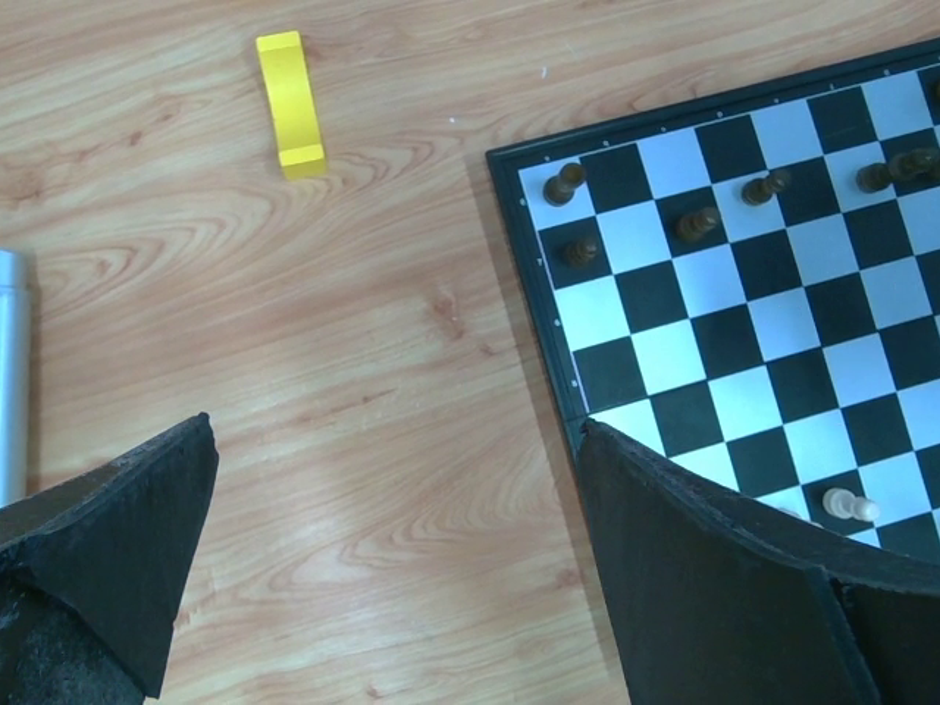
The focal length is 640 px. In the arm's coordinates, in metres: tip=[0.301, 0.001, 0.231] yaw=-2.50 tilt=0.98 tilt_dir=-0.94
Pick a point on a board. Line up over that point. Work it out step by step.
Board: at (790, 348)
Going straight down, the gripper lands at: (391, 422)
Gap right in the picture ≈ 0.229 m
Gap up in the picture ≈ 0.044 m
Picture right, in the arm's axes = (cos(yaw), sin(yaw)) = (cos(-2.50), sin(-2.50)) = (-0.801, -0.598)
Picture up, in the arm's axes = (-sin(yaw), cos(yaw)) = (0.598, -0.801)
Move = gap right × picture right + gap up × picture up = 0.229 × (-0.801, -0.598) + 0.044 × (0.598, -0.801) = (-0.157, -0.172) m
Goal = tip + move = (0.301, 0.001) + (-0.157, -0.172) = (0.144, -0.171) m
Length of the move = √((-0.157)² + (-0.172)²) = 0.233 m
Already lined up (within 0.02 m)? 0.233 ≥ 0.02, so no
